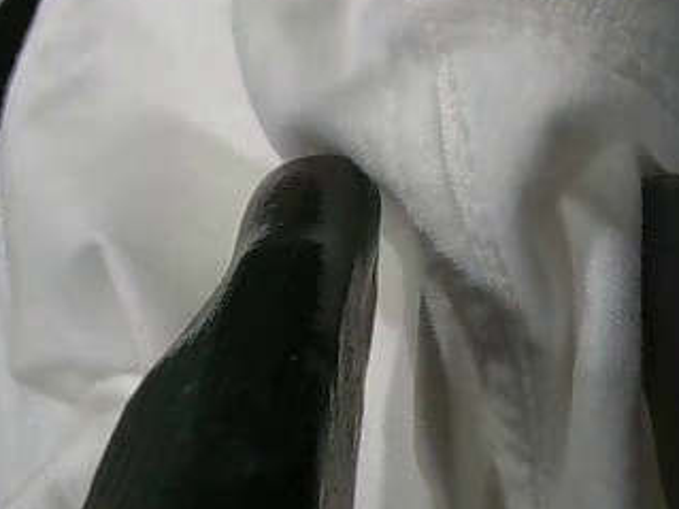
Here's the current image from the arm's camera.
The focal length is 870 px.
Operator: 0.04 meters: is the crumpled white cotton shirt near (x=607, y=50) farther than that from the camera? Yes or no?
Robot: Yes.
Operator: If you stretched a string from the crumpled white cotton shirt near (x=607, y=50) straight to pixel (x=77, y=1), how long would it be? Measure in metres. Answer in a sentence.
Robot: That's roughly 0.138 meters.
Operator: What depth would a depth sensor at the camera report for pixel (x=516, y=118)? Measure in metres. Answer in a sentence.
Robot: I'd say 0.081 meters.
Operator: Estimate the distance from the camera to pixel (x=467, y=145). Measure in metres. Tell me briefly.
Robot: Approximately 0.083 meters.
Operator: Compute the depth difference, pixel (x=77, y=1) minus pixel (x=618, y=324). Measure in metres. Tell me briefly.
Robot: Roughly 0.107 meters farther from the camera.
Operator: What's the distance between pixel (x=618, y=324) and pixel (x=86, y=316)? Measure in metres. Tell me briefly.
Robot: Just about 0.103 meters.
